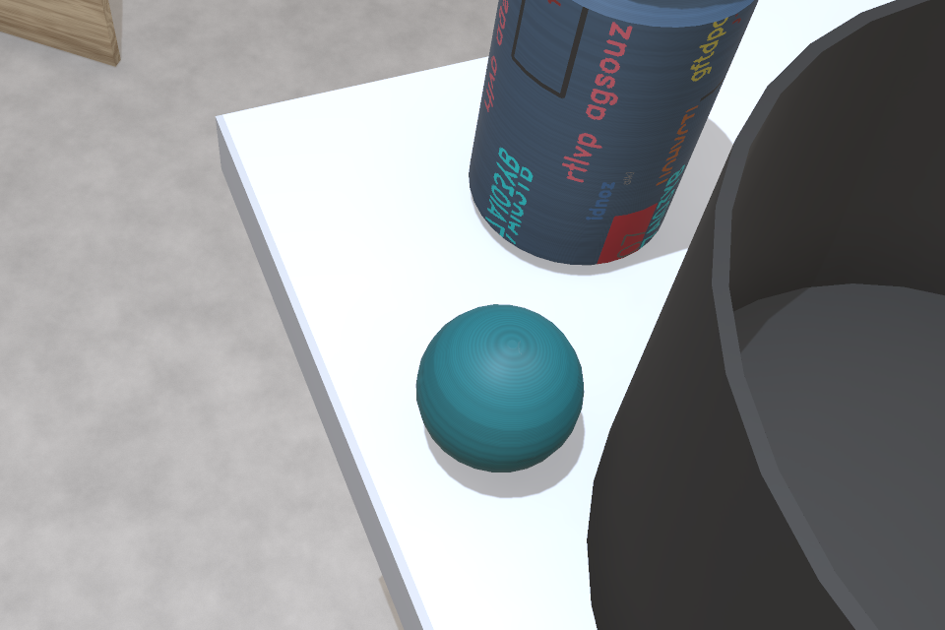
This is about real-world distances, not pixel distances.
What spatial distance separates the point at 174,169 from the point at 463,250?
1007 millimetres

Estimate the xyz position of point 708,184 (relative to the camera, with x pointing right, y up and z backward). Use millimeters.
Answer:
(77, 43, -347)

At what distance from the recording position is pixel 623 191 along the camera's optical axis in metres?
0.288

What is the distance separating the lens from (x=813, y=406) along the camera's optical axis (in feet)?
0.983

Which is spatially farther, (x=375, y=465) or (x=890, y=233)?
(x=890, y=233)

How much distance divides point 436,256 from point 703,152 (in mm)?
103

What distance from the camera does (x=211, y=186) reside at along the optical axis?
1245 mm

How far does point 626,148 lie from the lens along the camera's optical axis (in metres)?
0.273

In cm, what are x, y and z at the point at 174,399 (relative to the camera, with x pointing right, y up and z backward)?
(-30.6, -8.7, -108.8)

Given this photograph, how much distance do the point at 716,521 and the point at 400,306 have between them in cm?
14.7

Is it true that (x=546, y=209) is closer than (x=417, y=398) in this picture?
No

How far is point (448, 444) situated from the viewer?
26.0cm

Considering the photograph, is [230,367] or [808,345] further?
[230,367]

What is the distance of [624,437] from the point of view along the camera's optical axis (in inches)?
9.55

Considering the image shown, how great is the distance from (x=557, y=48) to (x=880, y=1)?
21.8 cm

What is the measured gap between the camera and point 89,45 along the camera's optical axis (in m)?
1.310

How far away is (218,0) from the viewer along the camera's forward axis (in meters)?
1.419
